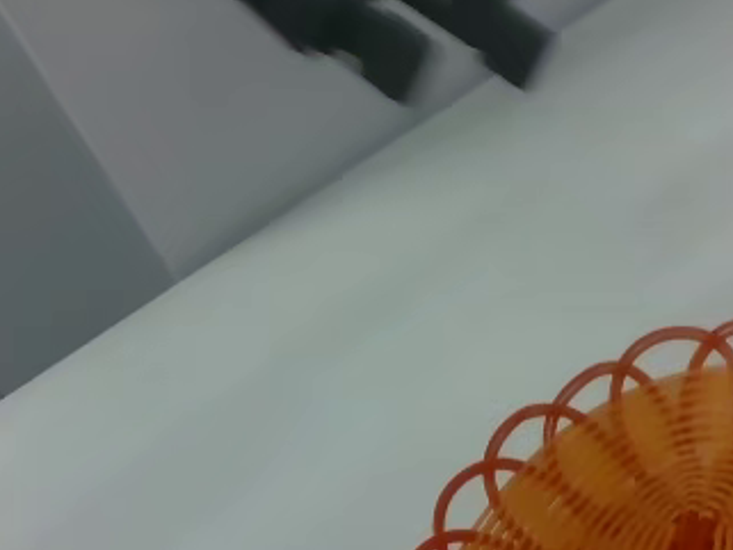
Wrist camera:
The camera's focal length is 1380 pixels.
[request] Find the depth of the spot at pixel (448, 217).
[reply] 79.3 cm
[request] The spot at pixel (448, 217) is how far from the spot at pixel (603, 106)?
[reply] 11.6 cm
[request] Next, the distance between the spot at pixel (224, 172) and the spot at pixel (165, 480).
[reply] 31.8 cm
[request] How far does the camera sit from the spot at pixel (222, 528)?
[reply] 61.1 cm
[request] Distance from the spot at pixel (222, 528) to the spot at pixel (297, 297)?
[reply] 21.7 cm
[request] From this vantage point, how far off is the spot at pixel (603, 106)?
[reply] 81.9 cm
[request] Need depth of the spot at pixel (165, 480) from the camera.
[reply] 68.4 cm
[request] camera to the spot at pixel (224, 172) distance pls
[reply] 95.1 cm
